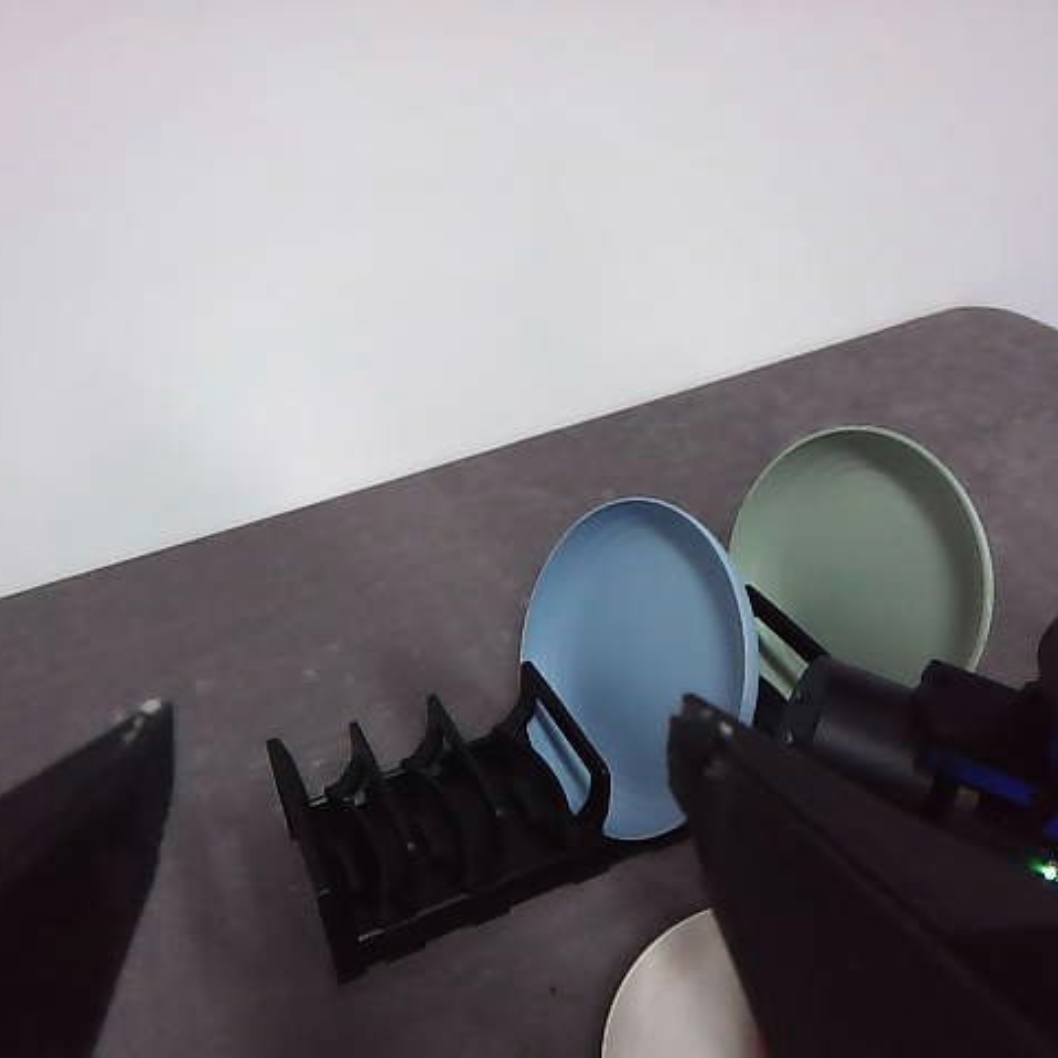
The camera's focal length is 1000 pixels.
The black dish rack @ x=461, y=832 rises 0.07 meters from the table.
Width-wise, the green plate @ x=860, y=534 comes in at 0.18 meters.
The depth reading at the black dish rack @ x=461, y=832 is 0.60 meters.
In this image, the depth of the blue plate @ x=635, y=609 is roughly 0.62 meters.
